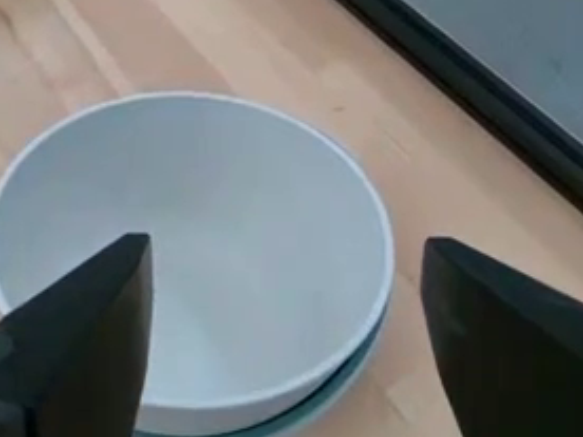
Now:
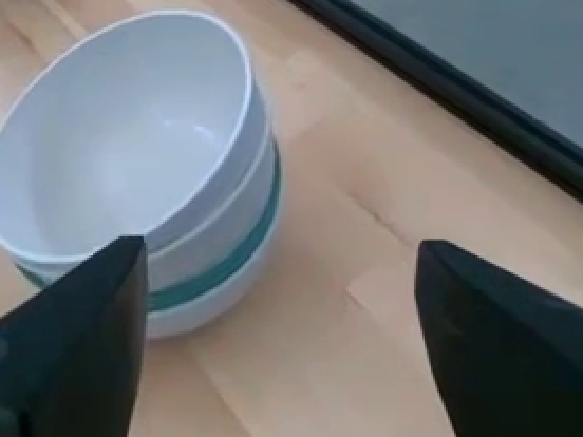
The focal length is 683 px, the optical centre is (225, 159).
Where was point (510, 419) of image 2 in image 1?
on the gripper
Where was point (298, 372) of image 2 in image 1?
out of view
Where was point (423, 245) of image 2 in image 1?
on the gripper
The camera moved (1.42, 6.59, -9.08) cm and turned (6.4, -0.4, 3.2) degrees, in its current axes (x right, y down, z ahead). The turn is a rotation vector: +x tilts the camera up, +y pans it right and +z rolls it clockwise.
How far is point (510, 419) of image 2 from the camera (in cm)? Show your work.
Match in image 1: it moves with the camera, so can't triangulate
Estimated depth ≈ 8.1 cm
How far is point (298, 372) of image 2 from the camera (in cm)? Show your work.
Match in image 1: out of view, so can't triangulate
Estimated depth ≈ 36.8 cm
